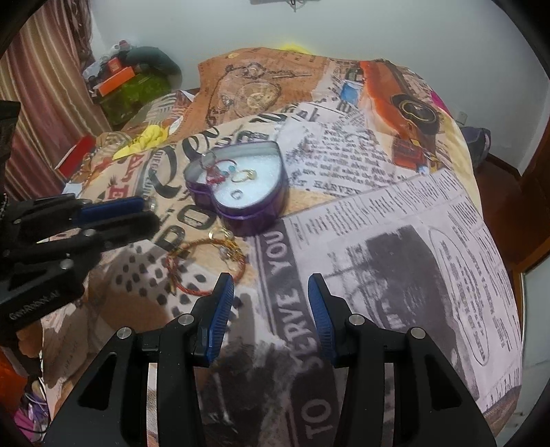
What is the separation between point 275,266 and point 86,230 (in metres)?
0.131

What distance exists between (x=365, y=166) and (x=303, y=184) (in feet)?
0.250

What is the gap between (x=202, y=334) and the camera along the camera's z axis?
7.1 centimetres

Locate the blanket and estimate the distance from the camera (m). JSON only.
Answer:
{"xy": [413, 241], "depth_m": 0.149}

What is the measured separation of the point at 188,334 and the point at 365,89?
64.0 cm

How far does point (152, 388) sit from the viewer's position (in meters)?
0.089

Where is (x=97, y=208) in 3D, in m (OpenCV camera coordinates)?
(-0.117, -0.013, 0.111)

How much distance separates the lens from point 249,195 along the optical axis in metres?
0.178

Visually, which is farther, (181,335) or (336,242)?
(336,242)

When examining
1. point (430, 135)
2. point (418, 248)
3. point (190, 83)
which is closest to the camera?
point (418, 248)

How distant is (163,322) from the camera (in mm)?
126

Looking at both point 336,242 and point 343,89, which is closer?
point 336,242

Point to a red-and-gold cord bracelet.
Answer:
[203, 268]

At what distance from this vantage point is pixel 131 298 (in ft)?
0.453

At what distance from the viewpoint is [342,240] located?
0.530 ft

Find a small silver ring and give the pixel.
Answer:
[237,194]

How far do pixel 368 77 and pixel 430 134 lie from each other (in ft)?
0.868

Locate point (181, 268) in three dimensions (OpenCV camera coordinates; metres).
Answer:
(-0.071, 0.034, 0.161)

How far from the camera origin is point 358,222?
0.559 feet

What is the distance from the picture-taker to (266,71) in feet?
1.544
